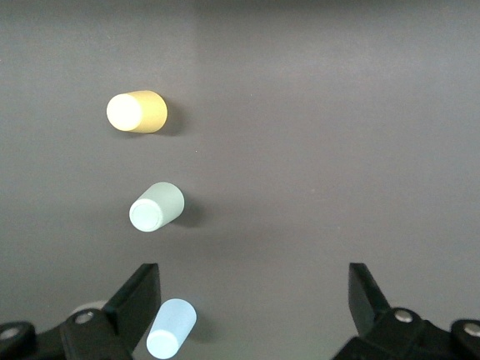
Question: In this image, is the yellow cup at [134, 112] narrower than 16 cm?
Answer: Yes

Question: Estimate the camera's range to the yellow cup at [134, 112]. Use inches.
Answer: Depth: 19.6 in.

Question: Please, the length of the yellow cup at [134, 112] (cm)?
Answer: About 10.3 cm, I think.

